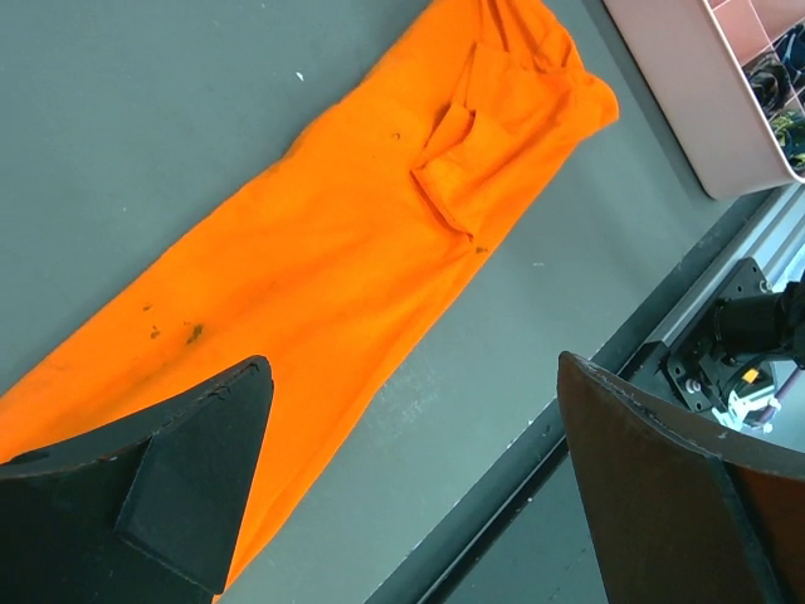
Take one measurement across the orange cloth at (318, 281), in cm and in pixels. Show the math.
Real size ≈ 14.3 cm
Opposite edges: (238, 194), (396, 366)
Apparent size = √((396 - 238)² + (366 - 194)²) = 234 px
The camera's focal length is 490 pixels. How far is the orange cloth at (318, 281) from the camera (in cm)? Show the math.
Distance from the camera = focal length × real size / apparent size = 490 × 14.3 / 234 = 29.9 cm
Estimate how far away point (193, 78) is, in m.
0.300
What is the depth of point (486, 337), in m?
0.367
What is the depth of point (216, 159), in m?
0.299
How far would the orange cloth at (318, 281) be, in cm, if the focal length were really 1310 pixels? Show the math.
Distance from the camera = focal length × real size / apparent size = 1310 × 14.3 / 234 = 80.1 cm
